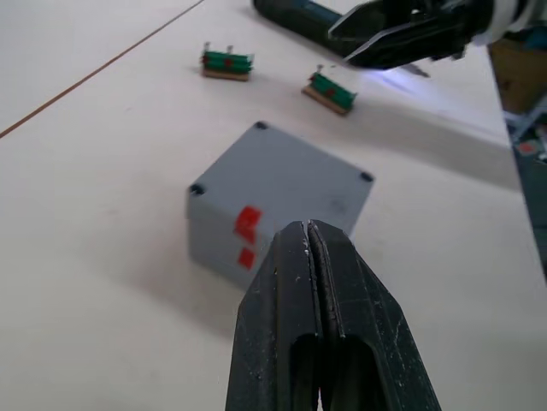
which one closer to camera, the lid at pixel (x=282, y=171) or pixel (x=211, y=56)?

The lid at pixel (x=282, y=171) is closest.

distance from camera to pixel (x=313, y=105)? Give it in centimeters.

That's 31.9 centimeters.

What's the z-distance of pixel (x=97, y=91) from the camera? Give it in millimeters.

Looks like 271 millimeters.

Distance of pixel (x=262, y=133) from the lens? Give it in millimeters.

The camera is 191 millimeters from pixel (x=262, y=133).

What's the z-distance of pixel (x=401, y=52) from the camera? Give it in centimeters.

I'd say 25.2 centimeters.

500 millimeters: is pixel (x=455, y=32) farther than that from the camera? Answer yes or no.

No

